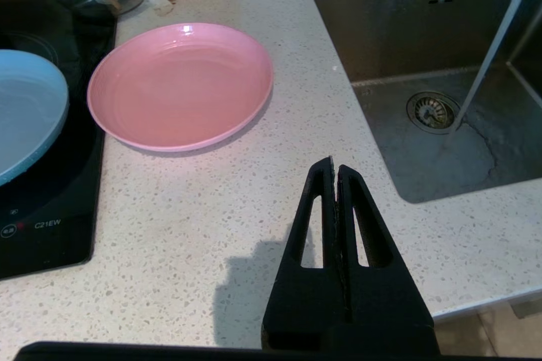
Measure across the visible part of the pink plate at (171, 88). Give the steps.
Physical size ≈ 19.0 cm
Opposite edges: (88, 103), (272, 71)
Size in the image = √((272 − 88)² + (103 − 71)²) = 187 px
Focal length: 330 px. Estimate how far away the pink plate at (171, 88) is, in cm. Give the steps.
Depth = focal length × physical size / size in the image = 330 × 19.0 / 187 = 33.5 cm
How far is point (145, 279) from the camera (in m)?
0.26
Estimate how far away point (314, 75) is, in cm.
38.1
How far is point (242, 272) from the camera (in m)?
0.27
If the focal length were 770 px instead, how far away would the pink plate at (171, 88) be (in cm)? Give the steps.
Depth = focal length × physical size / size in the image = 770 × 19.0 / 187 = 78.2 cm
